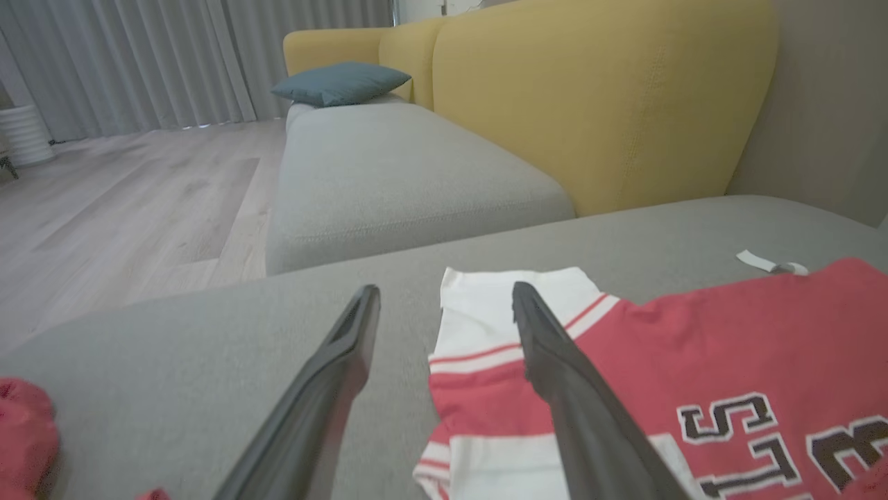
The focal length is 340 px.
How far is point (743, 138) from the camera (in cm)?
61.0
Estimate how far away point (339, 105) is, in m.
1.389
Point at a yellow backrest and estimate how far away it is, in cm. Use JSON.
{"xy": [612, 87], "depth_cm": 55.6}
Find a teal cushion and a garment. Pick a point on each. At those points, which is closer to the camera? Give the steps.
Teal cushion: at (343, 84), depth ≈ 141.2 cm
Garment: at (741, 365), depth ≈ 22.0 cm
Depths: 22.0 < 141.2
Closer: garment
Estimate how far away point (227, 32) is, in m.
2.698
